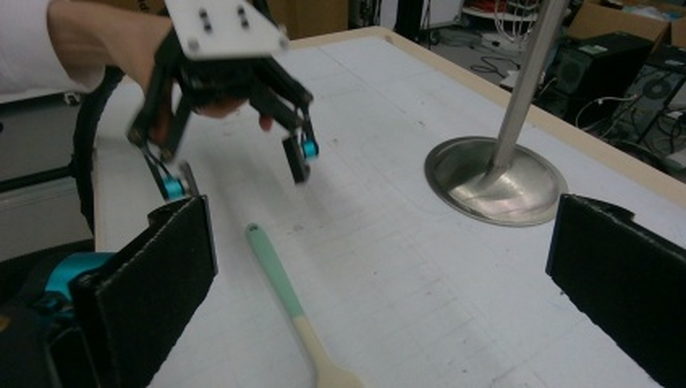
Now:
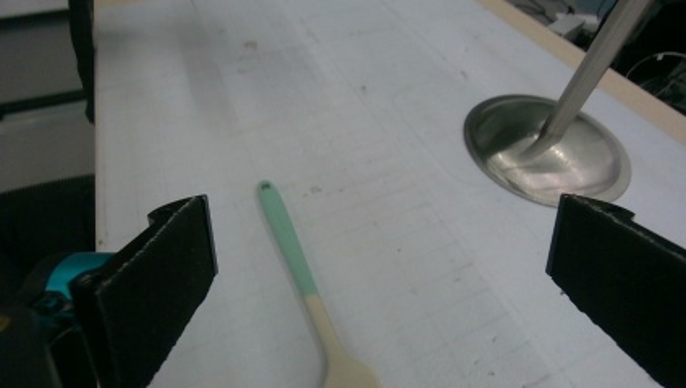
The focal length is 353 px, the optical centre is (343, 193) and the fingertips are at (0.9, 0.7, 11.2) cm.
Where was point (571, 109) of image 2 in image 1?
[510, 141]
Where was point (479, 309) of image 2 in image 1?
[449, 317]
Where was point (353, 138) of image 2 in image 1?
[328, 182]
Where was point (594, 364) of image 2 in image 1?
[552, 354]
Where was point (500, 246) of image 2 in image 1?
[464, 262]
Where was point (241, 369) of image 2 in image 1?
out of view
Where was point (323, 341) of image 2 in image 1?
[312, 356]
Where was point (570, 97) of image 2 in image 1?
[506, 133]
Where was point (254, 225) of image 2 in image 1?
[245, 262]
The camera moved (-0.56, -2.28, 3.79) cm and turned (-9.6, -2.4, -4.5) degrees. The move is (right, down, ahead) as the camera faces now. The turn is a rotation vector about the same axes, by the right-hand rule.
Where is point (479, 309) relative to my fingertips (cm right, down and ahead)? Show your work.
In image 1: (449, 317)
Lens distortion: small
Corrected for the turn = (449, 317) rotated by (9.6, 2.4, 4.5) degrees = (453, 263)
Disparity in y = 263 − 309 = -46 px
Pixels from centre = 263 − 193 = 70 px
Depth = (focal length × move down − pixels from centre × move ahead) ÷ disparity = (353 × (-2.28) − 70 × 3.79) ÷ (-46) = (-804.84 − 265.3) ÷ (-46) = -1070.14 ÷ (-46) = 23.3 cm
Right of the camera = (x − centre x) × depth ÷ focal length = (479 − 343) × 23.3 ÷ 353 = 9.0 cm
Down from the camera = (y − centre y) × depth ÷ focal length = (309 − 193) × 23.3 ÷ 353 = 7.7 cm
From the fingertips = (right, down, depth) − fingertips = (9.0, 7.7, 23.3) − (0.9, 0.7, 11.2) = (8.1, 7.0, 12.1) cm
Is that point where the fingertips would close? no
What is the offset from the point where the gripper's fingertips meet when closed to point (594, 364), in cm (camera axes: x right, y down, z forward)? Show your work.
In image 1: (552, 354)
Lens distortion: small
Corrected for the turn = (552, 354) rotated by (9.6, 2.4, 4.5) degrees = (548, 305)
Disparity in y = 305 − 364 = -59 px
Pixels from centre = 305 − 193 = 112 px
Depth = (focal length × move down − pixels from centre × move ahead) ÷ disparity = (353 × (-2.28) − 112 × 3.79) ÷ (-59) = (-804.84 − 424.48) ÷ (-59) = -1229.32 ÷ (-59) = 20.8 cm
Right of the camera ≈ 15.0 cm
Down from the camera ≈ 10.2 cm
From the fingertips = (right, down, depth) − fingertips = (15.0, 10.2, 20.8) − (0.9, 0.7, 11.2) = (14.1, 9.5, 9.6) cm
Is that point where the fingertips would close? no
